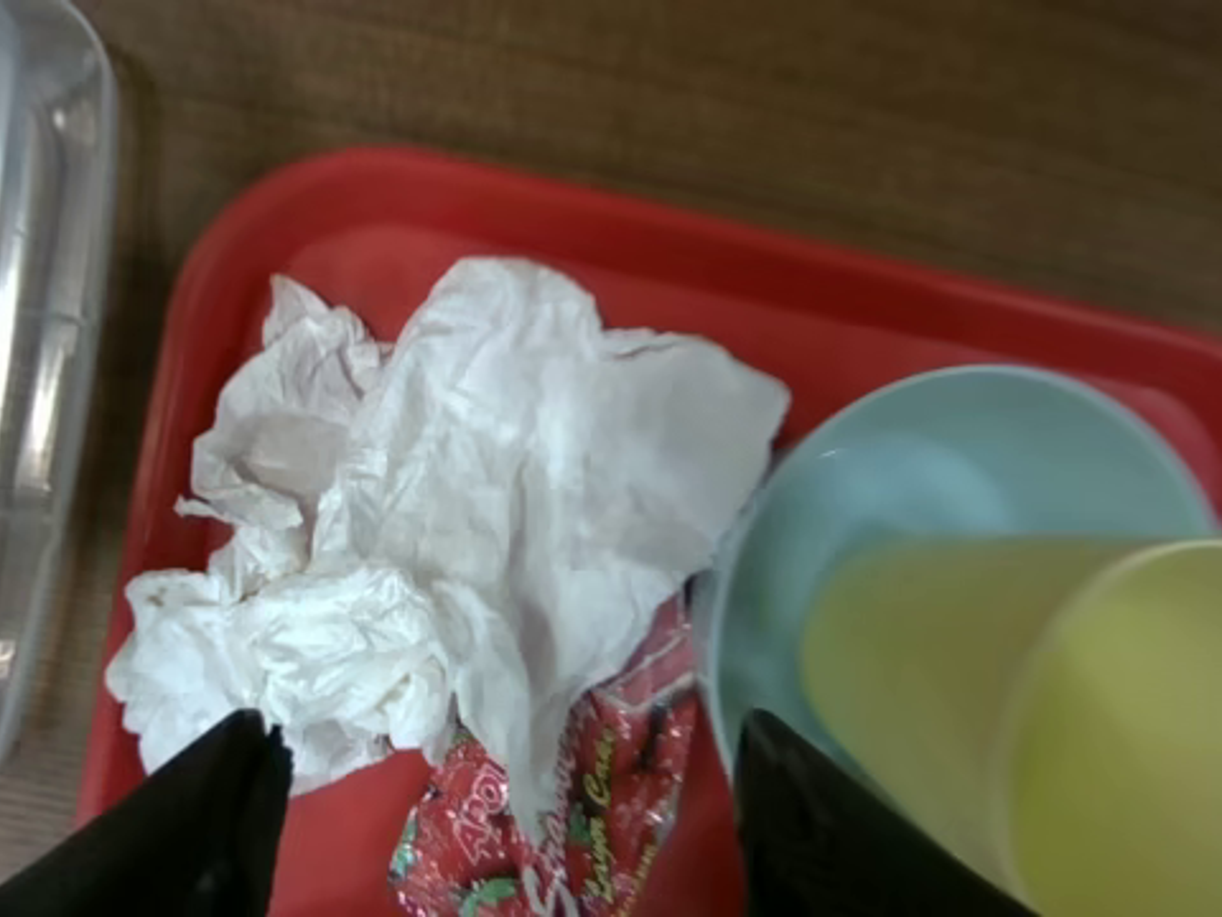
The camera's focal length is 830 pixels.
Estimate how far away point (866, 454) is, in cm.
20.2
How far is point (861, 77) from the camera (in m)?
0.223
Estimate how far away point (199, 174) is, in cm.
20.0
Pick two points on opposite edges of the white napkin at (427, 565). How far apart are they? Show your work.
Physical size ≈ 13.1 cm
Edge pixels: (326, 781), (564, 277)
Size in pixels = √((564 - 326)² + (781 - 277)²) = 557 px
